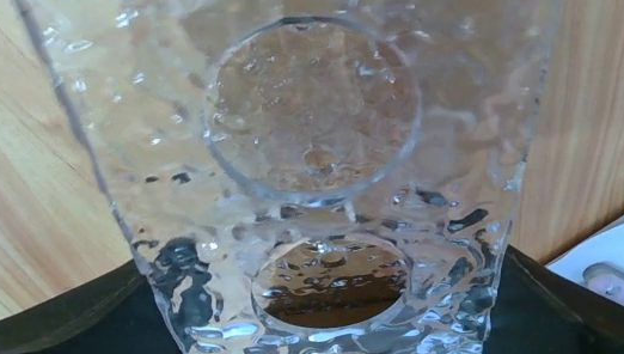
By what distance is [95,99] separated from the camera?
69 mm

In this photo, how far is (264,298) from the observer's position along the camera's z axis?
9.5cm

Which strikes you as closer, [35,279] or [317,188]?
[317,188]

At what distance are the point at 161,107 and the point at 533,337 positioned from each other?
0.074 meters

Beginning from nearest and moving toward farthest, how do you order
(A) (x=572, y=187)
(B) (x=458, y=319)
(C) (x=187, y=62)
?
(C) (x=187, y=62)
(B) (x=458, y=319)
(A) (x=572, y=187)

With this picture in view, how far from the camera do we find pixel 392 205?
0.270ft

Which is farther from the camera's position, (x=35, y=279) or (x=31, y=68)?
(x=35, y=279)

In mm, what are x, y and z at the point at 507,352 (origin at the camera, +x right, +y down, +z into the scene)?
(41, 37, 105)

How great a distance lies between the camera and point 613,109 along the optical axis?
0.167 m

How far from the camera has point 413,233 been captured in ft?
0.286

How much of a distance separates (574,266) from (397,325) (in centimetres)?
14.6

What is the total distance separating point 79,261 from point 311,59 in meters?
0.168

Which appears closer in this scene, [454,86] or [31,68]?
[454,86]

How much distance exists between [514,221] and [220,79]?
0.164 meters

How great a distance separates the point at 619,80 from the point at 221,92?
14.6 centimetres

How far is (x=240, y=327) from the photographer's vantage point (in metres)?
0.101

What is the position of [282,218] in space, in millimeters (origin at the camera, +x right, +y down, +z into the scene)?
(-5, 7, 83)

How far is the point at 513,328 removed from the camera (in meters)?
0.100

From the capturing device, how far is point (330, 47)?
2.49 inches

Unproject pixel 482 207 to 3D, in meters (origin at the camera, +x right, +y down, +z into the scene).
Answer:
(0.029, 0.005, 0.085)

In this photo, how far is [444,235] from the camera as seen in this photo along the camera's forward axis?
0.088 meters

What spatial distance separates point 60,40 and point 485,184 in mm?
64

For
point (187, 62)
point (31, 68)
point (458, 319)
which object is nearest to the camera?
point (187, 62)
